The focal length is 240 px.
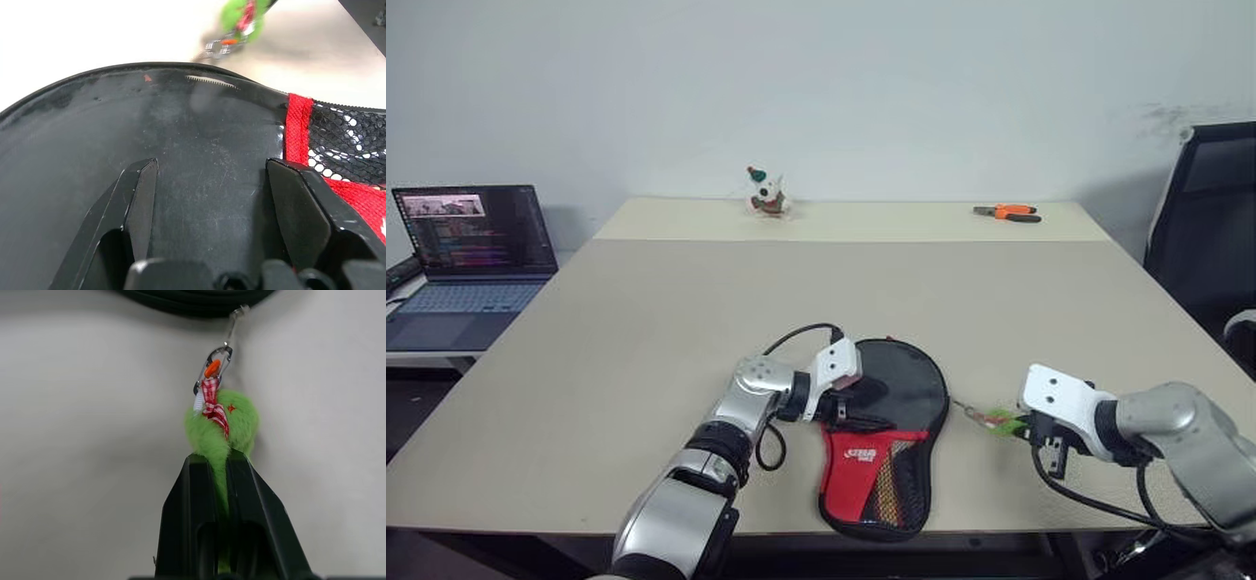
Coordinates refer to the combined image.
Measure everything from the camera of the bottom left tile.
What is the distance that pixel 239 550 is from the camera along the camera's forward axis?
6.4 cm

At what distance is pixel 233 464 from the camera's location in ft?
0.244

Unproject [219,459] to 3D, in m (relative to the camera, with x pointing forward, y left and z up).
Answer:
(0.080, -0.010, -0.008)

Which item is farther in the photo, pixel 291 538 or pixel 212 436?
pixel 212 436

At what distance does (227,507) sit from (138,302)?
0.119 m

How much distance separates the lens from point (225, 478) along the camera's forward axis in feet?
0.249

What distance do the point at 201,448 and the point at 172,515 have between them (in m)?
0.028

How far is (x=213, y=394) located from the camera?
94mm

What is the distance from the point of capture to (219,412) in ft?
0.300

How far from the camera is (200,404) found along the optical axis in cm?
9.4

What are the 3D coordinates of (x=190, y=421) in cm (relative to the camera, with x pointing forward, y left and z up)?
(9.3, 0.0, 0.5)

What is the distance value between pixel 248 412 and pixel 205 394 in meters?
0.019

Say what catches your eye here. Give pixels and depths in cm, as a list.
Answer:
- green fuzzy charm (222, 426): 9.0 cm

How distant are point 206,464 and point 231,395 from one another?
3.6 cm

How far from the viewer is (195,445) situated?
88 millimetres

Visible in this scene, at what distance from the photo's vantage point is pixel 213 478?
0.240 ft
